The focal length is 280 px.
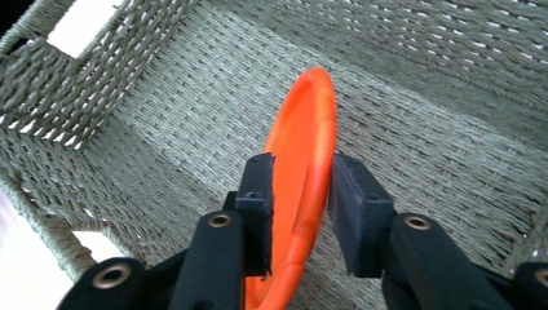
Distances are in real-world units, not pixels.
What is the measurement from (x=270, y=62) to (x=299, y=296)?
0.697 feet

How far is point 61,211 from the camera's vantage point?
18.1 centimetres

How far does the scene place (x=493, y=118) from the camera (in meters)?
0.212

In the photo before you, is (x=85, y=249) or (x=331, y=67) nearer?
(x=85, y=249)

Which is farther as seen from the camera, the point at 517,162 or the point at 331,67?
the point at 331,67

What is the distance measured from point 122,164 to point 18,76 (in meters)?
0.111

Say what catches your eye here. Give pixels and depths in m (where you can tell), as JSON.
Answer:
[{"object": "woven green basket", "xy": [129, 129], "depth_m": 0.305}, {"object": "orange plate", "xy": [304, 175]}]

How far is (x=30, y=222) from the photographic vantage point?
0.158 metres

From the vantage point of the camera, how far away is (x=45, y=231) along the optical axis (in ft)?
0.504

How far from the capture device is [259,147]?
25.9 cm

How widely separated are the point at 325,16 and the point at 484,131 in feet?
0.542

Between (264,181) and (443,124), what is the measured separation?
0.644ft

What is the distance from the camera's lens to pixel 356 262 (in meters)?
0.075

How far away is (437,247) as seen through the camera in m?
0.060

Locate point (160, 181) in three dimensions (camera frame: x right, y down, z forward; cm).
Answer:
(-11.2, 2.6, 27.8)

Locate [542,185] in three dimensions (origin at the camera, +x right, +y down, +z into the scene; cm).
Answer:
(18.5, 2.1, 19.3)

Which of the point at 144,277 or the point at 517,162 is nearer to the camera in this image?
the point at 144,277

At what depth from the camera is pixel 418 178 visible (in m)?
0.215
